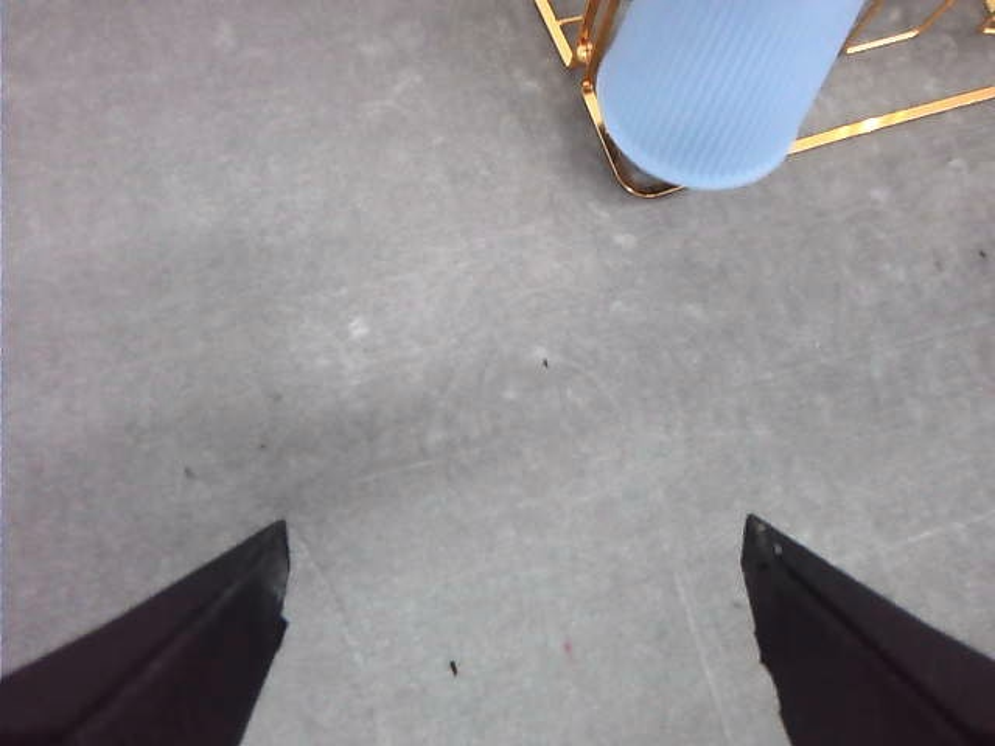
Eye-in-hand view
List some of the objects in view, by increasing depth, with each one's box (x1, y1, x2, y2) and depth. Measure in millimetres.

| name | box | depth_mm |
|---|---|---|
| blue ribbed cup | [597, 0, 864, 190] | 245 |
| gold wire rack | [535, 0, 995, 197] | 325 |

